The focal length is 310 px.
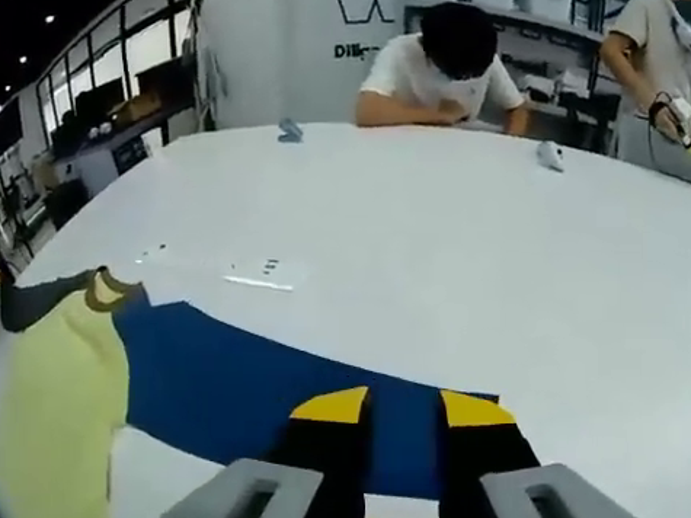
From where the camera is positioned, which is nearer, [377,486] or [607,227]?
[377,486]

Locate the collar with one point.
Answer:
(111, 290)

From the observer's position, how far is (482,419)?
0.078 metres

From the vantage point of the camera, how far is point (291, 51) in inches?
82.07

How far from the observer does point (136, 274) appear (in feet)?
1.212

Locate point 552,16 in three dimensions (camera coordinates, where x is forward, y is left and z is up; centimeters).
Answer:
(104.0, -110.3, 141.0)

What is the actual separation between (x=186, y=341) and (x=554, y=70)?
106.27 inches

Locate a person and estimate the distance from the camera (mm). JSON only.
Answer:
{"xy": [442, 70], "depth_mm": 677}

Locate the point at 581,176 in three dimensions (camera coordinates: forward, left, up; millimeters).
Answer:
(503, -500, 180)

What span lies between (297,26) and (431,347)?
2.635 meters

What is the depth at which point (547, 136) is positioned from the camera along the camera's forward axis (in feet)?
5.013

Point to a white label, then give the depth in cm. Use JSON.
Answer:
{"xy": [261, 274], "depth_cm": 34.7}

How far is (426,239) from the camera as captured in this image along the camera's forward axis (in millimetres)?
371

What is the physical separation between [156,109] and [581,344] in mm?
2679

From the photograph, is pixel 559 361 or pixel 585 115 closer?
pixel 559 361

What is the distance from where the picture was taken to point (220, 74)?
2.104 metres

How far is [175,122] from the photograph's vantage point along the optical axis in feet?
6.696

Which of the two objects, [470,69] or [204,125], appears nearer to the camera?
[470,69]

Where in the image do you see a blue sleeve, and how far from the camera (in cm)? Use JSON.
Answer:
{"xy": [232, 384], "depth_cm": 23.9}

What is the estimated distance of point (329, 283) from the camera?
1.073 feet

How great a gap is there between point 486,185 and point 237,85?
2.419 metres
